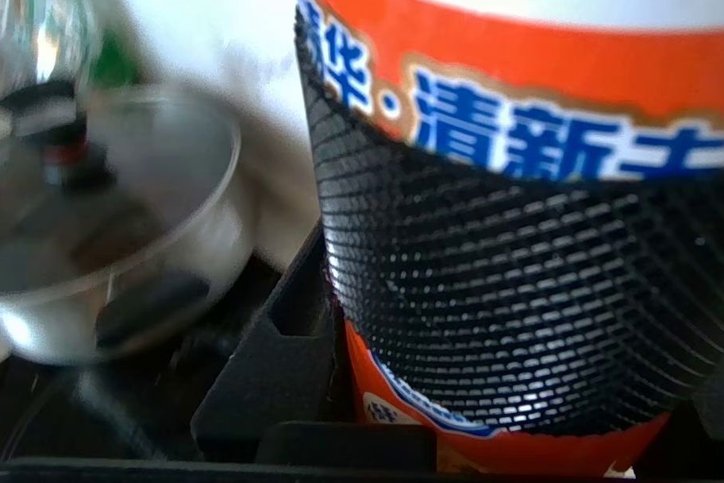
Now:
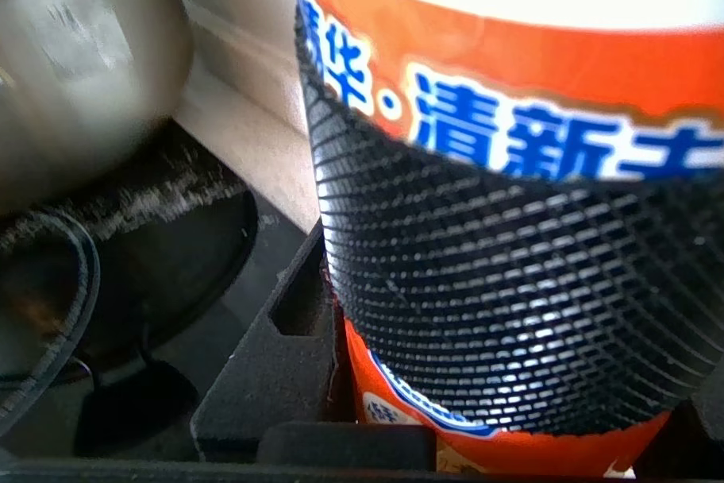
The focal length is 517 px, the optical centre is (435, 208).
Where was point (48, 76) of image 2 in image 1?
[203, 264]
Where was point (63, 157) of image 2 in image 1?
[205, 304]
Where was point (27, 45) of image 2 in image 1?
[195, 253]
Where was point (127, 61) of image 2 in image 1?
[238, 239]
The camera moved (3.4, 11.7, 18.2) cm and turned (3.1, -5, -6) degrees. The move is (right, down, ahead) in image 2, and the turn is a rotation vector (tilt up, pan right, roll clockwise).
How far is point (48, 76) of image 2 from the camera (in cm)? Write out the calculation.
Same point in image 1: (203, 264)
Lens distortion: small
Corrected for the turn = (203, 264) rotated by (-3.1, 5, 6) degrees = (248, 268)
Parallax in x = 248 - 48 = 200 px
Pixels from centre = 248 - 435 = -187 px
Depth = (focal length × move right - pixels from centre × move ahead) / parallax = (517 × 3.4 - (-187) × 18.2) / 200 = (1757.8 - (-3403.4)) / 200 = 5161.2 / 200 = 25.8 cm
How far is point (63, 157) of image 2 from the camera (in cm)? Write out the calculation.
Same point in image 1: (205, 304)
Lens distortion: small
Corrected for the turn = (205, 304) rotated by (-3.1, 5, 6) degrees = (245, 308)
Parallax in x = 245 - 63 = 182 px
Pixels from centre = 245 - 435 = -190 px
Depth = (focal length × move right - pixels from centre × move ahead) / parallax = (517 × 3.4 - (-190) × 18.2) / 182 = (1757.8 - (-3458)) / 182 = 5215.8 / 182 = 28.7 cm
